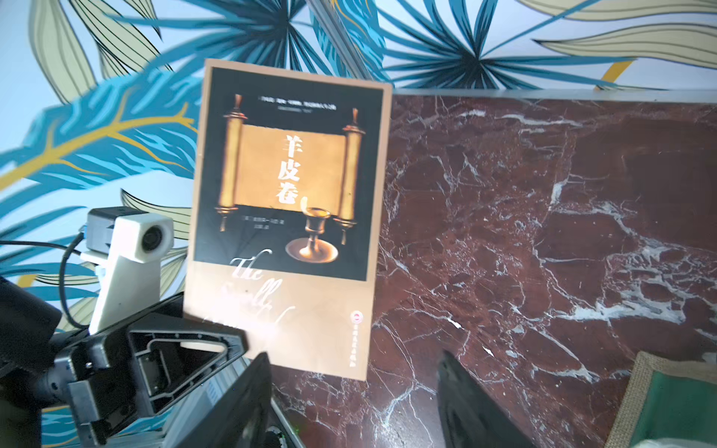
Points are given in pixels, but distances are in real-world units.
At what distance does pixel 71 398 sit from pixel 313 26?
68.6 cm

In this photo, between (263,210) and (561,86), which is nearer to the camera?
(263,210)

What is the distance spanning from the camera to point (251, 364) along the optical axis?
0.085 m

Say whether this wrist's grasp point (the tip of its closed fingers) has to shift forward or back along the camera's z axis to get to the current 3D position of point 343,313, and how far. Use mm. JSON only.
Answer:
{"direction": "forward", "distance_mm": 90}

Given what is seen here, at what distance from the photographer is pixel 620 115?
1.237ft

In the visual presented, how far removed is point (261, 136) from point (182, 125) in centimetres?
38.5

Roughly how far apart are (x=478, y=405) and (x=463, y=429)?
0.016 metres

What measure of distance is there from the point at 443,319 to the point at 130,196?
1.883ft

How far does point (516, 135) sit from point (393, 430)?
0.499 m

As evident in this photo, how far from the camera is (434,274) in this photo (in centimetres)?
43.4

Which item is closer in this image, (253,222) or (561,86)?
(253,222)

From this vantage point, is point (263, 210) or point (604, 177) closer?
point (263, 210)

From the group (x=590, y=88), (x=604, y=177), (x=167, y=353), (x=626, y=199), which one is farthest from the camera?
(x=590, y=88)

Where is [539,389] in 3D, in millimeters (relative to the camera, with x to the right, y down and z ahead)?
(235, 197, 314)

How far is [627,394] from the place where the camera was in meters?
0.276

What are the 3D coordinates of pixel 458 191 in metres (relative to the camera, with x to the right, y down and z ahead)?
(0.198, -0.049, 0.466)

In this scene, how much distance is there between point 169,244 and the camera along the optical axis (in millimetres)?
211

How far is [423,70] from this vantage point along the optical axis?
590mm

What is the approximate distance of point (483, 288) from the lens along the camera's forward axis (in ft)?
1.269

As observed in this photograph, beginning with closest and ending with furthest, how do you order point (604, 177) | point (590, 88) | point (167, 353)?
point (167, 353) → point (604, 177) → point (590, 88)

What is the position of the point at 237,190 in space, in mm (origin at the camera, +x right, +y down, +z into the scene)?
(-87, -21, 193)

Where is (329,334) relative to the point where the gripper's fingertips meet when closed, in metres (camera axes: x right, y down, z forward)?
(-0.017, 0.027, 0.089)

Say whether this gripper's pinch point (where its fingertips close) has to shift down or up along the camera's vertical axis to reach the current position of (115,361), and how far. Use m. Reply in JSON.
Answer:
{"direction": "down", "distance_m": 0.037}

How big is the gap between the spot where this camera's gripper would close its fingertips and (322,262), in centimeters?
9.8

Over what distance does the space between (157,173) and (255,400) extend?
0.523m

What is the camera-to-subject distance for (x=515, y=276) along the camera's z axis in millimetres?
371

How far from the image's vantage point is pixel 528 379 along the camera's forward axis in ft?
1.059
